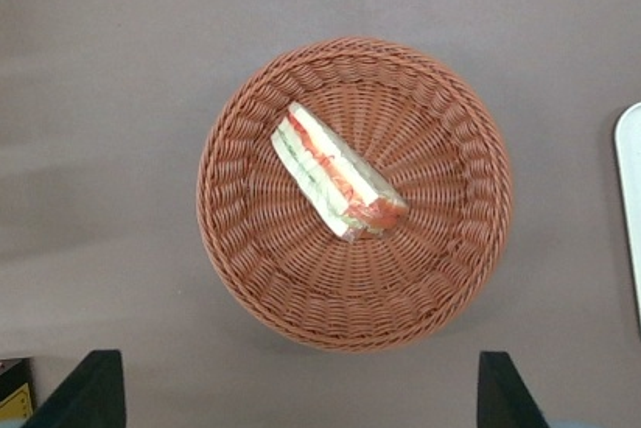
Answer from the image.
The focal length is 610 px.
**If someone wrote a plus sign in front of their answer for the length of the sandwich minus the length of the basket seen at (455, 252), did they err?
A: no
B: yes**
B

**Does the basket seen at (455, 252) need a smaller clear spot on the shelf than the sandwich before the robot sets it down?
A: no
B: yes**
A

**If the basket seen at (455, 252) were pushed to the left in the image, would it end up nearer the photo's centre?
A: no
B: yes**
B

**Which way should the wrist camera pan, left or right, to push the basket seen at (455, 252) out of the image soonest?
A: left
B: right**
A

